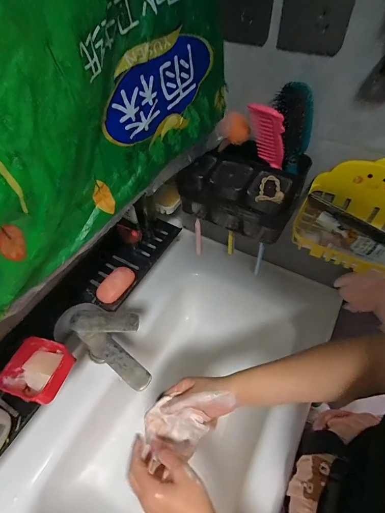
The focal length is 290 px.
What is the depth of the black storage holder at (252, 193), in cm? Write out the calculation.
Edges: (179, 172), (293, 212)
Actual size ≈ 23.1 cm
Size in the image = √((293 - 179)² + (212 - 172)²) = 121 px
Depth = focal length × actual size / size in the image = 290 × 23.1 / 121 = 55.4 cm
